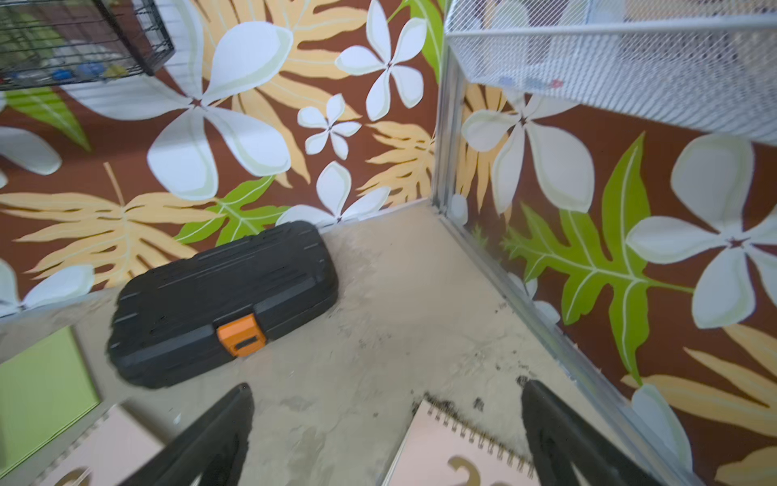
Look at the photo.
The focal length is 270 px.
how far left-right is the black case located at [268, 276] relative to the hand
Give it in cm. 14.9 cm left
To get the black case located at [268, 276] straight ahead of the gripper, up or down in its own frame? Down
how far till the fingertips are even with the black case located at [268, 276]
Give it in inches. Approx. 8.7 in
